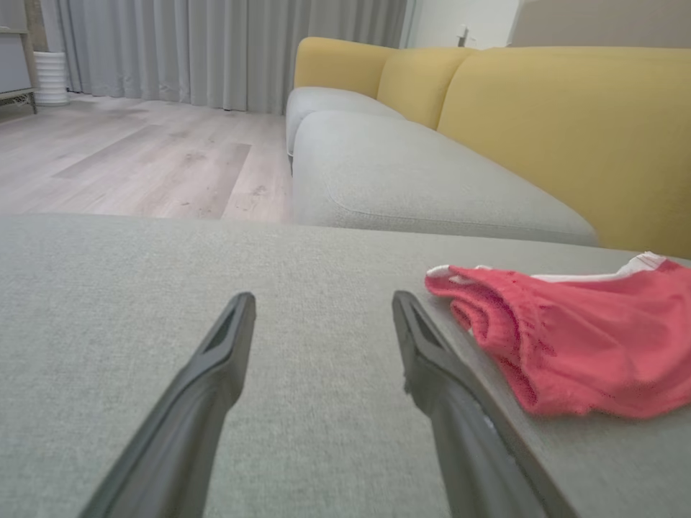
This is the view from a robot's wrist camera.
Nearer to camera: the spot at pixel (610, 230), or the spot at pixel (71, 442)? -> Looks like the spot at pixel (71, 442).
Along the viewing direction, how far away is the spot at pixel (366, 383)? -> Depth: 20.7cm.
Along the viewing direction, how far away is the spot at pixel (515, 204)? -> The camera is 70.0cm from the spot at pixel (515, 204).
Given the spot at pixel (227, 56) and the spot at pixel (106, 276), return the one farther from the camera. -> The spot at pixel (227, 56) is deeper.
